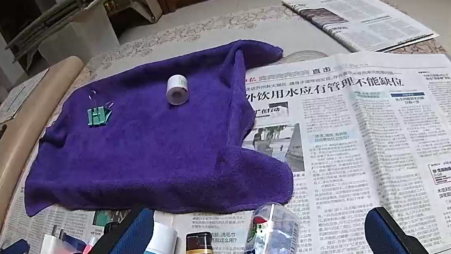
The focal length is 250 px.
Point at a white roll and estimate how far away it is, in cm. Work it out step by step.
Location: (177, 95)
Endpoints: (177, 74), (177, 105)
Apparent span = 105 - 74 = 31 px
True span ≈ 4.1 cm
Distance = focal length * true span / apparent span = 250 * 4.1 / 31 = 33.1 cm
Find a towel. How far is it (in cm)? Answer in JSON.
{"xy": [157, 155], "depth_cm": 26.6}
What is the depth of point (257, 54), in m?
0.329
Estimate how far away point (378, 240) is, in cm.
9.1
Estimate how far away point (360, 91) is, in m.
0.272
